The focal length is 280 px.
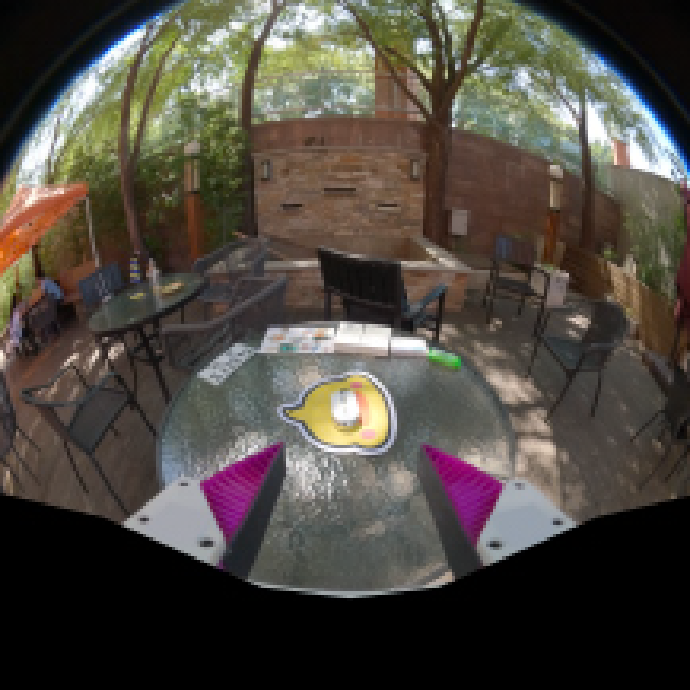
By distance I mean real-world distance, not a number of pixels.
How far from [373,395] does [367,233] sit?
3.909m

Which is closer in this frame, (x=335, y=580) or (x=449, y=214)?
(x=335, y=580)

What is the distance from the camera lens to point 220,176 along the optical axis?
114.88 inches

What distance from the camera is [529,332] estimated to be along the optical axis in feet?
7.825

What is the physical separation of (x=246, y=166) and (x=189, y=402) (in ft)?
12.794

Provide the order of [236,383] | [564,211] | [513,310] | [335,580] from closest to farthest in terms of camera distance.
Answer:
[335,580], [236,383], [513,310], [564,211]

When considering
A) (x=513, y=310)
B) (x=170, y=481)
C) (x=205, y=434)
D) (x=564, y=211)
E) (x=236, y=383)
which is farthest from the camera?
(x=564, y=211)

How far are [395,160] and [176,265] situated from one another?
370.9 centimetres

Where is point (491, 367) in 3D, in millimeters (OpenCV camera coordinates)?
(1112, 169, 1910)

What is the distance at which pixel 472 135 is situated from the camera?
323.9cm

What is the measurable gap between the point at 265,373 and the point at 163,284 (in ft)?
3.878

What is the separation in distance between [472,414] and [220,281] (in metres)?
2.532

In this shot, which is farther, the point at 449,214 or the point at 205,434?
the point at 449,214

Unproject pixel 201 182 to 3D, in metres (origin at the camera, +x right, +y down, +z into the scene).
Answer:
(-1.826, -2.055, 2.725)

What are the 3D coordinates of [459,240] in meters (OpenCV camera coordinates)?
(1.956, -1.805, 4.252)

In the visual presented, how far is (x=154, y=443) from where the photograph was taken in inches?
49.17

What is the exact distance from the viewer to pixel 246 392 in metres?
0.615

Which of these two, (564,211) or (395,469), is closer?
(395,469)

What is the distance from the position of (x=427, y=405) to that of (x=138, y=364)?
236.3 centimetres

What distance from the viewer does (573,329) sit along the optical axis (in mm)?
2476

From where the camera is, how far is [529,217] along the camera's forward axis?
3954 millimetres

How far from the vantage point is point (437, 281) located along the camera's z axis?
2565 mm

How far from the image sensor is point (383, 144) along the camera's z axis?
133.64 inches
